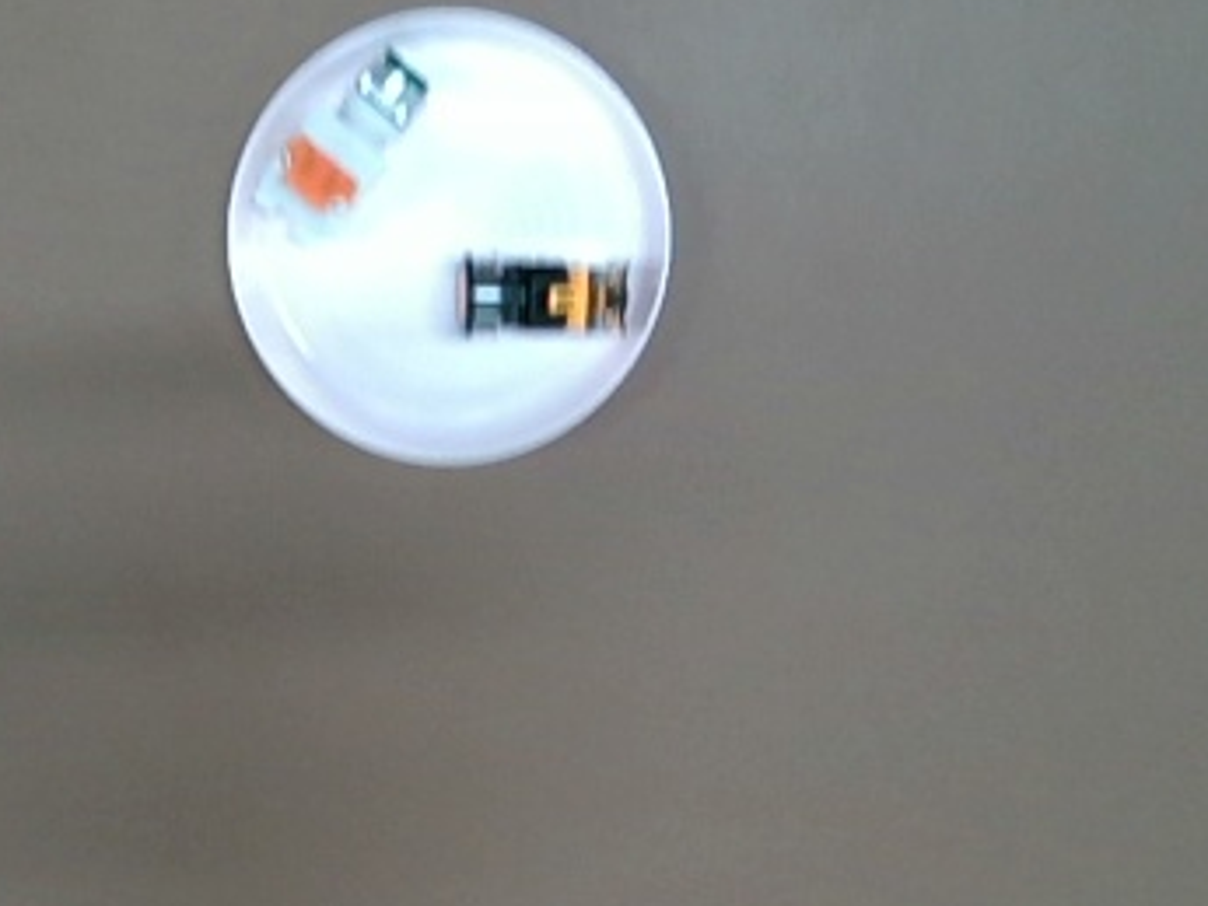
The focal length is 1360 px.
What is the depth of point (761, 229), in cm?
57.2
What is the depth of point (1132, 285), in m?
0.566
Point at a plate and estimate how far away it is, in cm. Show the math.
Pixel: (519, 166)
Opposite edges: (448, 12), (448, 463)
Apparent size = 463 - 12 = 451 px
Physical size ≈ 18.7 cm
Distance = focal length × physical size / apparent size = 1360 × 18.7 / 451 = 56.4 cm
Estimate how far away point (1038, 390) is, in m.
0.578
